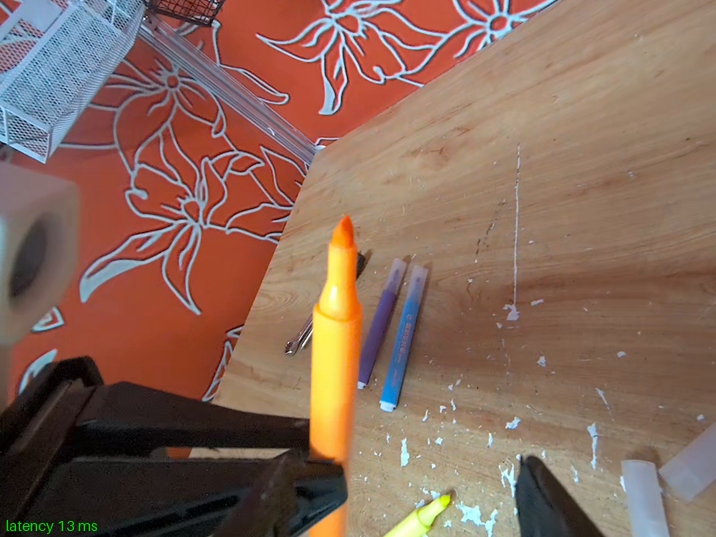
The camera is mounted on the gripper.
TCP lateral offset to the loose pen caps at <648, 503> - right 4.8 in
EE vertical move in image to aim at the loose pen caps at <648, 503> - down
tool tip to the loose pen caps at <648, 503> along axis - 2.0 in
